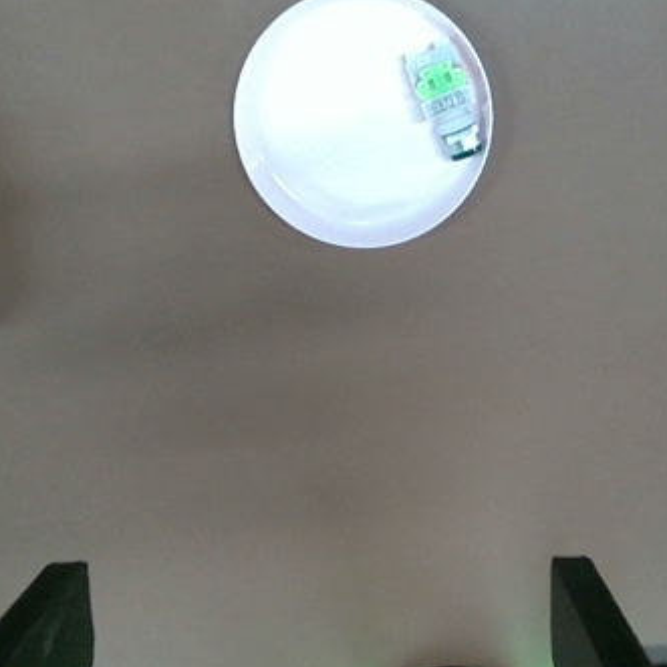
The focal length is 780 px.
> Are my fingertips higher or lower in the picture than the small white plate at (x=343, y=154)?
lower
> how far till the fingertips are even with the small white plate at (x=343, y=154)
around 0.426 meters
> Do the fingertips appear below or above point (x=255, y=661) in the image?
above
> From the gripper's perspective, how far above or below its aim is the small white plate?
up: 0.111 meters
